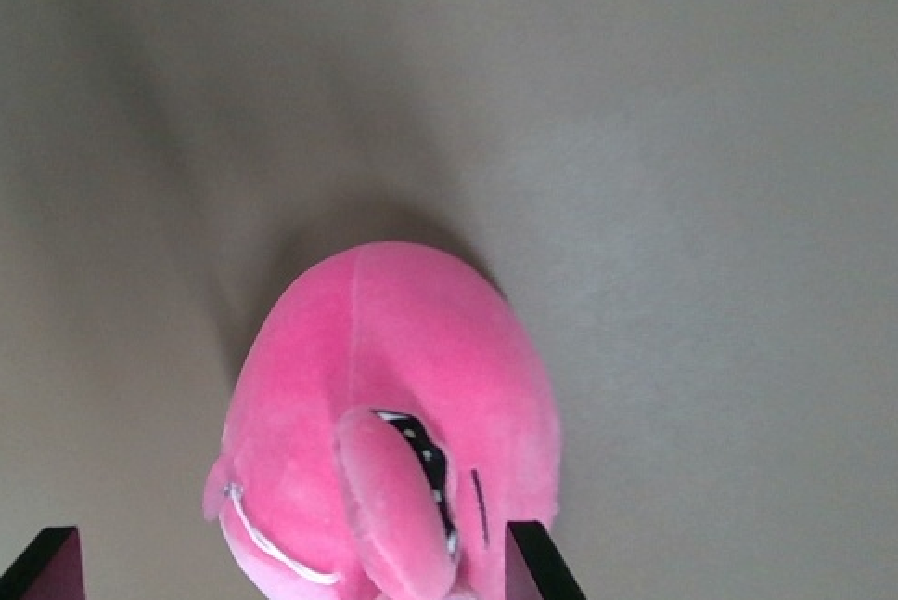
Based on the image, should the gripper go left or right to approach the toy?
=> right
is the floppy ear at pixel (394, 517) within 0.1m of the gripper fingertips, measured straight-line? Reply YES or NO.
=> YES.
